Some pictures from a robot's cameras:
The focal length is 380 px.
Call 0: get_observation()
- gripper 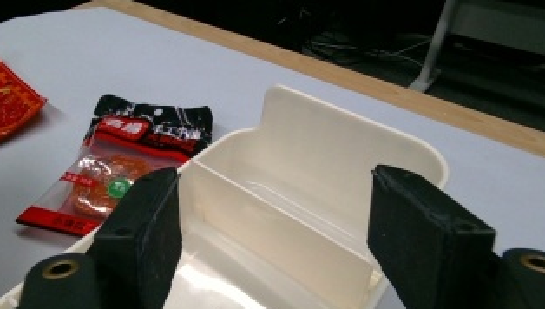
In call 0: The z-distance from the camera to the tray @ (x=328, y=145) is 9.8 inches.
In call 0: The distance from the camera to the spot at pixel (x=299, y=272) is 9.0 inches.
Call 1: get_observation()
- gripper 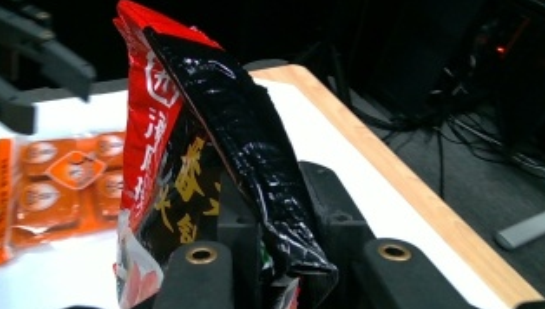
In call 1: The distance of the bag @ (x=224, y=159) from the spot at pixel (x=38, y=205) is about 14.5 inches.
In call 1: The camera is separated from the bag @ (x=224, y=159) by 3.4 inches.
